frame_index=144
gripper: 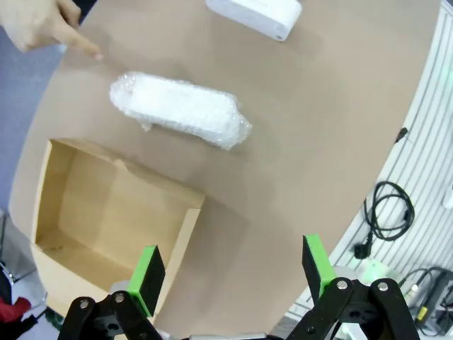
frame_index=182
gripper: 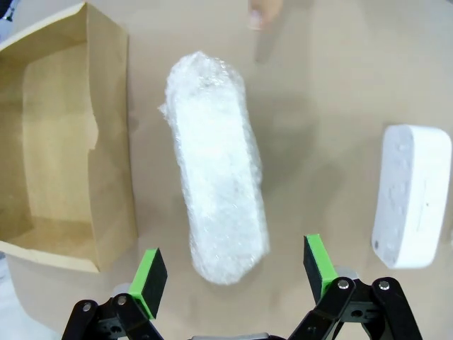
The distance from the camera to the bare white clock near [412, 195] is 18 centimeters.
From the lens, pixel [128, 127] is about 27 centimeters away.
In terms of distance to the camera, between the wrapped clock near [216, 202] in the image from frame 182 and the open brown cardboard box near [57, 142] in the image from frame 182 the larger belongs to the open brown cardboard box.
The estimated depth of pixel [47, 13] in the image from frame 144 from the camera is 18 centimeters.
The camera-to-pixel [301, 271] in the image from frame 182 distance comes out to 27 centimeters.
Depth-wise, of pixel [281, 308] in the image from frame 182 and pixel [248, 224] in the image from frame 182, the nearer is pixel [248, 224] in the image from frame 182.
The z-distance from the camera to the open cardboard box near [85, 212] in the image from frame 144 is 40 centimeters.
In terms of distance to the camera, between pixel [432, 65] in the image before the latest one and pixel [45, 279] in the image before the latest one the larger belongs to pixel [432, 65] in the image before the latest one.
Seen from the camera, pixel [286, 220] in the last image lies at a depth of 26 centimeters.
